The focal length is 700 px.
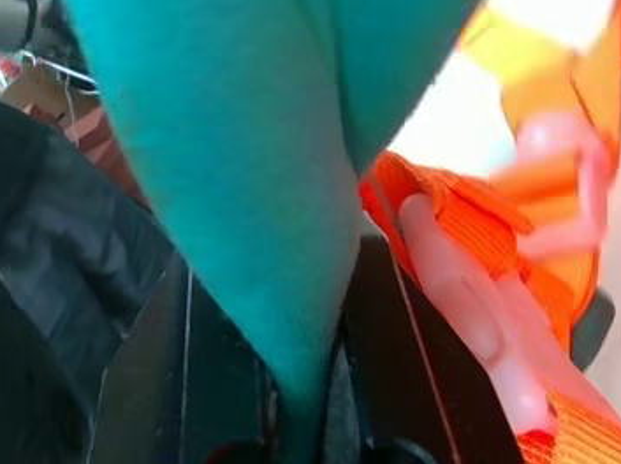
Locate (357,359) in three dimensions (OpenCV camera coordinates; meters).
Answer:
(0.004, 0.011, 0.065)

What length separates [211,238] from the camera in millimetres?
60

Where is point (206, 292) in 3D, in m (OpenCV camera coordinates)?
(-0.011, 0.006, 0.070)

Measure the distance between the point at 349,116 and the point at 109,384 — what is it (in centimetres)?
3.4

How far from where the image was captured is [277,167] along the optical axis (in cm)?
5.8

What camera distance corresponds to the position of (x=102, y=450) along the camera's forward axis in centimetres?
6.2

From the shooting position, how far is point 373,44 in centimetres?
6.1

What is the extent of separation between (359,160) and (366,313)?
0.59 inches

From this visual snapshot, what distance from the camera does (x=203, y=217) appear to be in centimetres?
5.9

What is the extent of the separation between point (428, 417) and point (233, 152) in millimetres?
29

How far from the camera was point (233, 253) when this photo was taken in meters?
0.061

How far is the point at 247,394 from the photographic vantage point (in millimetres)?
63

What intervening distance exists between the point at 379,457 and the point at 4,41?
364 millimetres

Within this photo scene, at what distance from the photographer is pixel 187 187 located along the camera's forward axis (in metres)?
0.057

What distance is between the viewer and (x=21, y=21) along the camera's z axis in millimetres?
359

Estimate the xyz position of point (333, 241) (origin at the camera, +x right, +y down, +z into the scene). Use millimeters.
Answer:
(2, 1, 65)

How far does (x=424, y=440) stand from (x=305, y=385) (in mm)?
13
